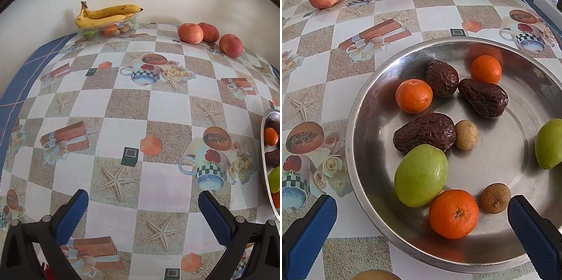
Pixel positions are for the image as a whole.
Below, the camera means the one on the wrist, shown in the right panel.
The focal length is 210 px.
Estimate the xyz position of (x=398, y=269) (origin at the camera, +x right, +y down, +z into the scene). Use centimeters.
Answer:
(-2.0, 11.1, 15.0)

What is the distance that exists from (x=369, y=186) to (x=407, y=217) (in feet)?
0.14

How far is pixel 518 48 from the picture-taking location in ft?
0.82

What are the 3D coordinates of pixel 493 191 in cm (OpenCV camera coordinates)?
(5.9, 4.2, 15.7)

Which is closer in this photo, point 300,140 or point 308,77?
point 300,140

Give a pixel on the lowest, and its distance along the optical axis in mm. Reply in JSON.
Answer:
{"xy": [424, 132], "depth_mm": 170}

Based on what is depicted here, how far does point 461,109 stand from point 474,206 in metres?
0.11

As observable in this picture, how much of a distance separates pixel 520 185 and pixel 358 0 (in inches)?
16.14

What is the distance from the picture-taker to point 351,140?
16.7 cm

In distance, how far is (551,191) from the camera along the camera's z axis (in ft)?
0.54

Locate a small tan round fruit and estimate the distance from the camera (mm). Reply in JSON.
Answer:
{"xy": [466, 135], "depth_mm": 179}

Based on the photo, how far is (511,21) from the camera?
26.7cm

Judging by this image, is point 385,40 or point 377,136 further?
point 385,40

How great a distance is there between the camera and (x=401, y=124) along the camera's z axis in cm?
20.7

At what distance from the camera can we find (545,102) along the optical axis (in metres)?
0.20

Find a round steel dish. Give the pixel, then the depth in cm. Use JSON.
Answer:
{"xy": [548, 83], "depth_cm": 19.4}

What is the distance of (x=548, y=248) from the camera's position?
0.200ft

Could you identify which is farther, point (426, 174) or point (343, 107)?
point (343, 107)

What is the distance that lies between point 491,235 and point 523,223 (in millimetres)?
85

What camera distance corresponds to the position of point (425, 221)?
0.542 feet
